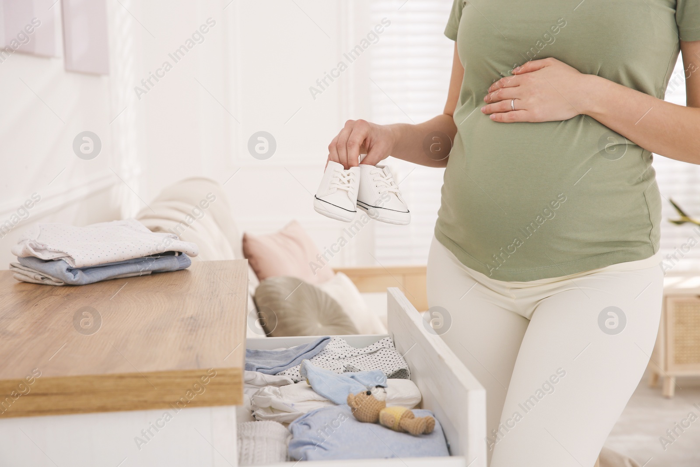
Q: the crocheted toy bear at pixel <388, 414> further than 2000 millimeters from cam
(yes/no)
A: No
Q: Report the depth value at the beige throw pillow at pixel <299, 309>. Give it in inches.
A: Roughly 84.7 inches.
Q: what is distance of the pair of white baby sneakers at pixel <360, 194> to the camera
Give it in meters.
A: About 1.308 meters.
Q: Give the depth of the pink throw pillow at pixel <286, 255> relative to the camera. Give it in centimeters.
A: Depth: 256.6 centimeters.
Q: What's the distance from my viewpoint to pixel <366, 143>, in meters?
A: About 1.349 meters from the camera.
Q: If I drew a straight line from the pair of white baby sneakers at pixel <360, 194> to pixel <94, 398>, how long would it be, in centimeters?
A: I'd say 52.8 centimeters.
